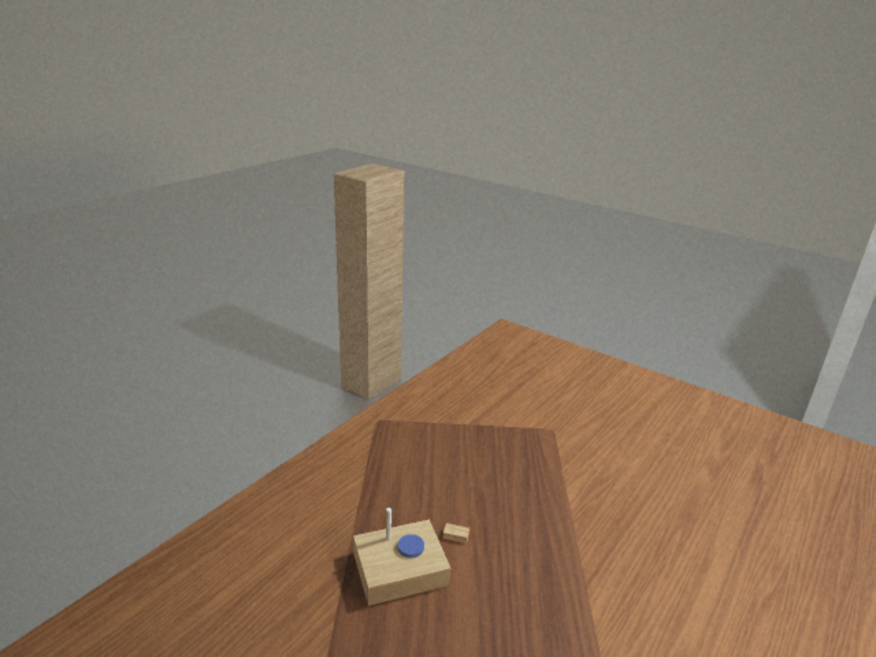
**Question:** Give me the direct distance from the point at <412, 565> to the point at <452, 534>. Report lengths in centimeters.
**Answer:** about 9 centimeters

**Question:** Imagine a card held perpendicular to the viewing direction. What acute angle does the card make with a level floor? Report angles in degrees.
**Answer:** about 62 degrees

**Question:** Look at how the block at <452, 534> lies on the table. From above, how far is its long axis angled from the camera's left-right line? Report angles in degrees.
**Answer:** about 14 degrees

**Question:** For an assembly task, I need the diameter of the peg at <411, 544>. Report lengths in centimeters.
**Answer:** about 3 centimeters

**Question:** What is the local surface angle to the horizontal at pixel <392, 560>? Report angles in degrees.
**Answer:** about 0 degrees

